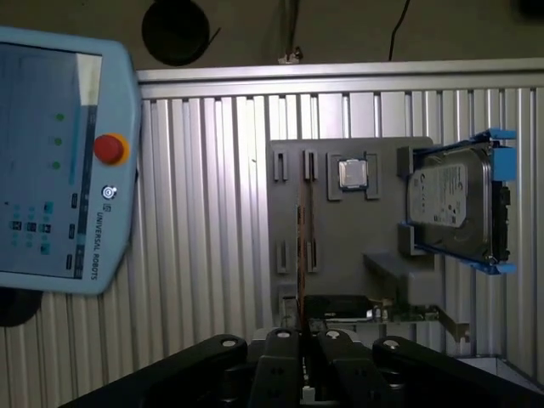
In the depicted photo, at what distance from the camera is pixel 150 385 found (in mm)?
82

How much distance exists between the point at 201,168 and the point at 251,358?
333 mm

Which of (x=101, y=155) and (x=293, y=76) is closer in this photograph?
(x=101, y=155)

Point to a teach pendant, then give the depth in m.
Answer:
[59,162], 0.386 m

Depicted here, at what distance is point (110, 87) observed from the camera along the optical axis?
1.245ft

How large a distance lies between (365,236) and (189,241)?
0.724 ft

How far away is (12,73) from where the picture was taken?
14.90 inches

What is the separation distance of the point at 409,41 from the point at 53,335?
4.525 ft

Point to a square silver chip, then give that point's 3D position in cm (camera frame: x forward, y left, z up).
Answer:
(353, 172), at (40.2, -9.6, 4.1)

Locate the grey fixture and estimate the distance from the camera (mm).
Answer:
[357,246], 417 mm

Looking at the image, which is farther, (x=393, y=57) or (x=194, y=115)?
(x=393, y=57)

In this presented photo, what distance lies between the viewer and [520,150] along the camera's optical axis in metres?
0.42

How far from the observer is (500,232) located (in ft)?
0.88

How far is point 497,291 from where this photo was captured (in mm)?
431

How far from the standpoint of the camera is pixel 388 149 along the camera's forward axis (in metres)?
0.41

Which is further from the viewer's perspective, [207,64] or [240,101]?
[207,64]

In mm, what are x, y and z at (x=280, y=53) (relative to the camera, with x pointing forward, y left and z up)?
(1221, -30, 561)

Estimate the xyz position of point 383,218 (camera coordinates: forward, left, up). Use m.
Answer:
(0.416, -0.138, -0.013)

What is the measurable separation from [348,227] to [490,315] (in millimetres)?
223

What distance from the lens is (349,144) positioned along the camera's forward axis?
1.345ft

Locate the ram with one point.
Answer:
(299,256)
